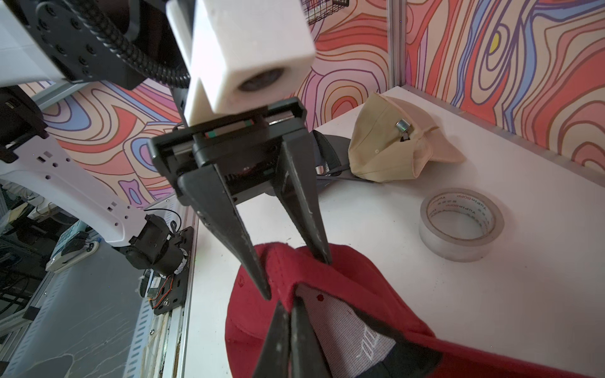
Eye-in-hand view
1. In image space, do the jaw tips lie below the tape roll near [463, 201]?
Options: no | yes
yes
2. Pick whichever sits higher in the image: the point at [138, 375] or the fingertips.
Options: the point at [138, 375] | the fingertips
the fingertips
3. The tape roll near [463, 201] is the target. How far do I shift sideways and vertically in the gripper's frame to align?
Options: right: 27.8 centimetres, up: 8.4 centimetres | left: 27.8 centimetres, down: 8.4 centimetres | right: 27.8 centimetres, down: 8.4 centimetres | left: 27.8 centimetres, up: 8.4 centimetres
right: 27.8 centimetres, down: 8.4 centimetres
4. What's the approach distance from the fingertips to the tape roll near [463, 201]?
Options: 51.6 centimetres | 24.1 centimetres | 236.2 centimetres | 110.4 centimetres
24.1 centimetres
